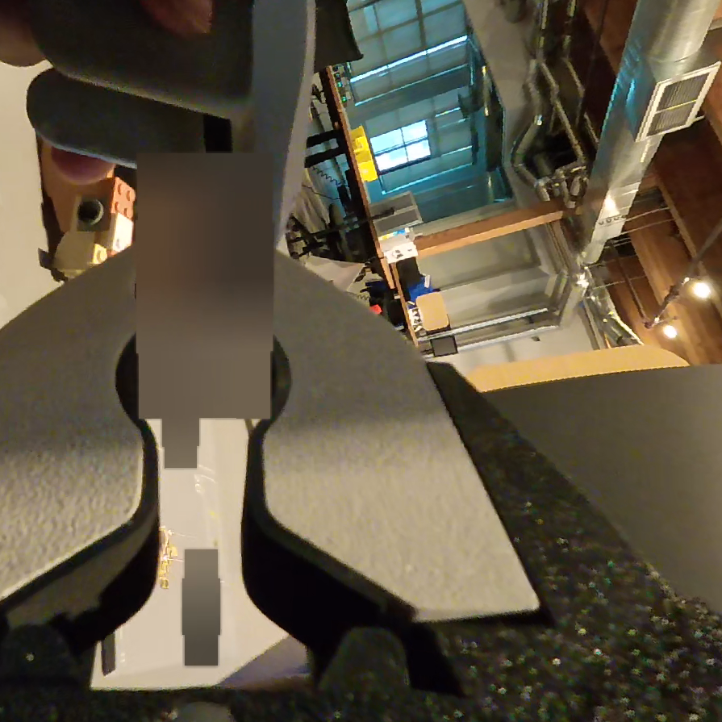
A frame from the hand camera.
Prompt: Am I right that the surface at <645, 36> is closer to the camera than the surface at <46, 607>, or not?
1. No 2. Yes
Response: 1.

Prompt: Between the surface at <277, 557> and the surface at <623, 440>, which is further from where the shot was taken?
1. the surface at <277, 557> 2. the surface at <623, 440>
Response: 2.

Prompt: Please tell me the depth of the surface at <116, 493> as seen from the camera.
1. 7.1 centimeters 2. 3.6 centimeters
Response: 1.

